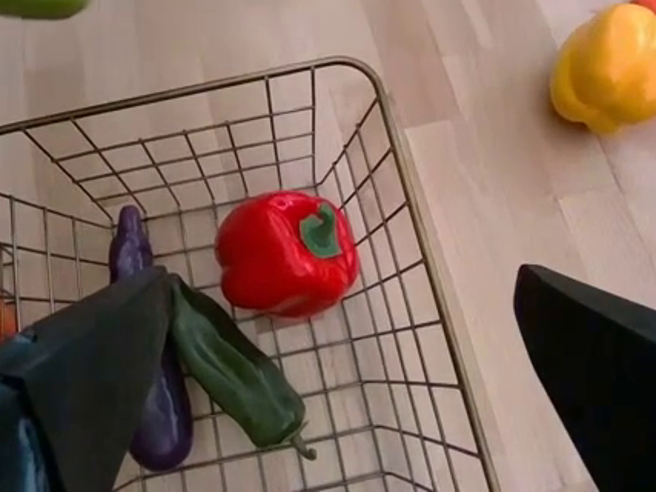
Suppose each object is pasted where the other one was. Is the red pepper near (286,251) now to the left or right of the yellow pepper near (621,68)? Right
In a Ken Burns effect going from the red pepper near (286,251) to the yellow pepper near (621,68), does the view drift left or right? Right
